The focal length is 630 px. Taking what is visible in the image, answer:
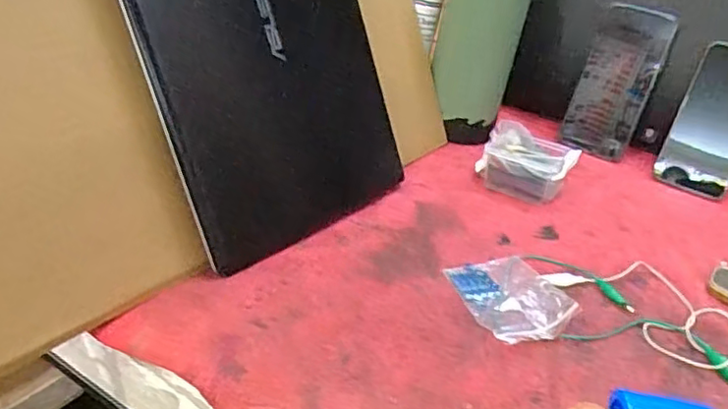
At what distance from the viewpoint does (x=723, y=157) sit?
26.66 inches

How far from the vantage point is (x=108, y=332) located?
416mm

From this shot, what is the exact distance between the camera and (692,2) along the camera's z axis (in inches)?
26.66

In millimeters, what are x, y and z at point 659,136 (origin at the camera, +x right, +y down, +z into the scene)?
(335, -77, 714)

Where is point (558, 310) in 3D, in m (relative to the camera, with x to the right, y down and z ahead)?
(0.142, 0.077, 0.460)

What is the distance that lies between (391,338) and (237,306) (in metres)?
0.108

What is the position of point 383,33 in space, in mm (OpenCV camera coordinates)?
(19, -166, 612)

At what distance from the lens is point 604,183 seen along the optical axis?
2.195 ft

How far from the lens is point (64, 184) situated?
0.391 meters

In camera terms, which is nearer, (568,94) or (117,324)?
(117,324)

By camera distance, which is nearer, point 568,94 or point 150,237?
point 150,237

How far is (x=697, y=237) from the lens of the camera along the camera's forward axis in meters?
0.604

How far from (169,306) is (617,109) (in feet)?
1.822

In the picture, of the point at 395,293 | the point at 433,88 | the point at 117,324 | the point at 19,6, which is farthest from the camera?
the point at 433,88

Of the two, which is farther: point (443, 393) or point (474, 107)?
point (474, 107)

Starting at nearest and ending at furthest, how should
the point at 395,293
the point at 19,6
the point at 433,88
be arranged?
1. the point at 19,6
2. the point at 395,293
3. the point at 433,88

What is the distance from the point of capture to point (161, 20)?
45.0cm

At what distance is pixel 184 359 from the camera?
37.8cm

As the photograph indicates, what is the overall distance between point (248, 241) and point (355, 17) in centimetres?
23.6

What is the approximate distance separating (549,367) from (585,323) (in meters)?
0.055

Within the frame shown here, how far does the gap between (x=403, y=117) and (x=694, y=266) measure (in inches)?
11.90

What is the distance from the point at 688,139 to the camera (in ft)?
2.288

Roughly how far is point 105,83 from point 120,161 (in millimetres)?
52
